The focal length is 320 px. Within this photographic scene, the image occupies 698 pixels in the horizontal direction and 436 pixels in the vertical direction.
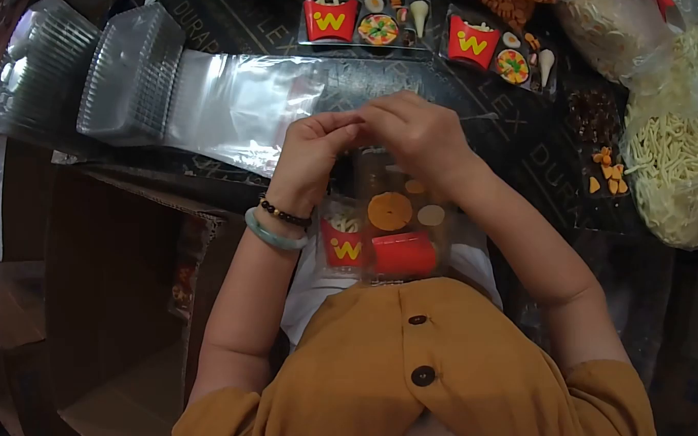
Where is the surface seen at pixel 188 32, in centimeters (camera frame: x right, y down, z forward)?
(-28.3, -31.6, 42.7)

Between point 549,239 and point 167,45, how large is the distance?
576 millimetres

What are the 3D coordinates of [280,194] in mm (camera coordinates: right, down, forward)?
(-66, -22, 296)

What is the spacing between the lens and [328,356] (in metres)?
0.268

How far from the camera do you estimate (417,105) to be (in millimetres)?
280

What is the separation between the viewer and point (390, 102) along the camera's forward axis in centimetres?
28.6

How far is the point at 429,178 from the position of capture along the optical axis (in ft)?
0.942

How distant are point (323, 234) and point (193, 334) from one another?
0.243 meters

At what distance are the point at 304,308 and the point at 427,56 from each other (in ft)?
1.402

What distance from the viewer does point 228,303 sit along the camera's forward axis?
12.36 inches

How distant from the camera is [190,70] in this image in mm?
424

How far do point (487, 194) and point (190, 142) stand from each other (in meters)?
0.402

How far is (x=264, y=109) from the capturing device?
1.349ft

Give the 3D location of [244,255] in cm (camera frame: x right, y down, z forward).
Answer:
(-10.8, 3.9, 31.3)

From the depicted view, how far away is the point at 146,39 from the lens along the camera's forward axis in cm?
31.8

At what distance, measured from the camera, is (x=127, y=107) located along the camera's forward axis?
321 mm
